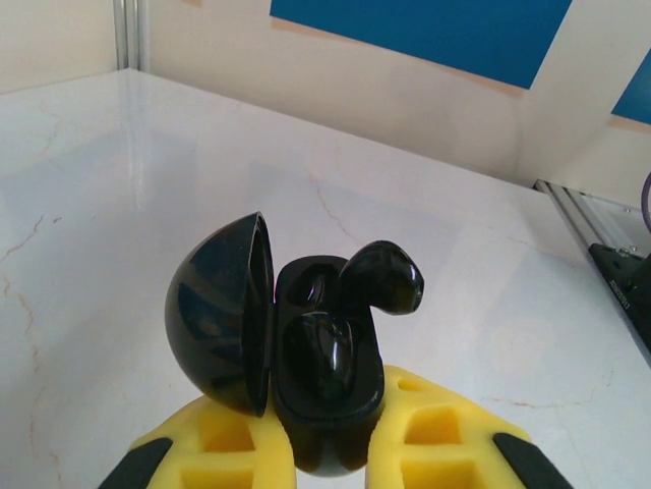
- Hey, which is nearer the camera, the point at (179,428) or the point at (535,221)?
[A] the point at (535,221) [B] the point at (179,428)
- [B]
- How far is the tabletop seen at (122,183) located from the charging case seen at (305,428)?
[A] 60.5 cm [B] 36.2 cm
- [B]
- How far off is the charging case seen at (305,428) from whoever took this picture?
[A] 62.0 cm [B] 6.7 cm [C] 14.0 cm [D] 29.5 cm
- [B]
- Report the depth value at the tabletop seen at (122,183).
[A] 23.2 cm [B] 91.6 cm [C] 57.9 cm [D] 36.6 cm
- [D]
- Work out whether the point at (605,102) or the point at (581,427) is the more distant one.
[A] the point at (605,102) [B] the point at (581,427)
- [A]
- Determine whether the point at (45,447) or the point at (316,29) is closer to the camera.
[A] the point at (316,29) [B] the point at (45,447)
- [B]
